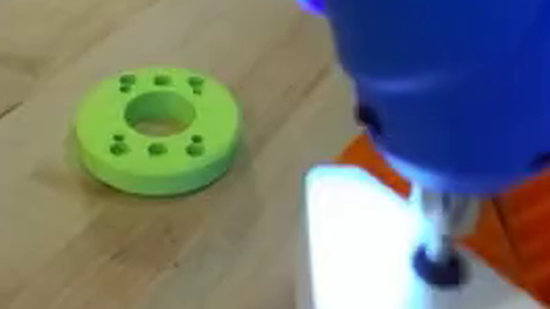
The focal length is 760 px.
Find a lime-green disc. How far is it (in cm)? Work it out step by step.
Pixel: (158, 115)
Edges: (75, 131), (237, 131)
Size in pixels = 237 − 75 = 162 px
Physical size ≈ 8.5 cm
Distance from the camera = focal length × physical size / size in pixels = 760 × 8.5 / 162 = 39.9 cm
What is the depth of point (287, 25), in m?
0.524
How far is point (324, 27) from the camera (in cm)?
52.6
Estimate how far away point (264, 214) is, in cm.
38.5
